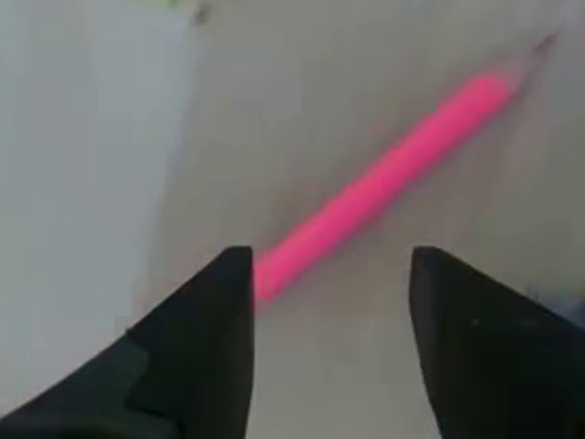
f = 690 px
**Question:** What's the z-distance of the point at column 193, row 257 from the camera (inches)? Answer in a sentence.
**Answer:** Seen from the camera, the point at column 193, row 257 lies at a depth of 6.0 inches.

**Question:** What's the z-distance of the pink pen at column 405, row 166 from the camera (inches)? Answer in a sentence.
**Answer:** Seen from the camera, the pink pen at column 405, row 166 lies at a depth of 5.5 inches.

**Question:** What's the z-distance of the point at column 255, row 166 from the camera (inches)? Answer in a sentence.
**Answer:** Seen from the camera, the point at column 255, row 166 lies at a depth of 5.8 inches.

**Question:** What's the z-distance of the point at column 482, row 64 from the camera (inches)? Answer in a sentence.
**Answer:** Seen from the camera, the point at column 482, row 64 lies at a depth of 5.3 inches.

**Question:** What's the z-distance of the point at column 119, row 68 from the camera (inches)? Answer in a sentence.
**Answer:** Seen from the camera, the point at column 119, row 68 lies at a depth of 5.8 inches.

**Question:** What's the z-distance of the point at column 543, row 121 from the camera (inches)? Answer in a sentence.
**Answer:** Seen from the camera, the point at column 543, row 121 lies at a depth of 5.3 inches.

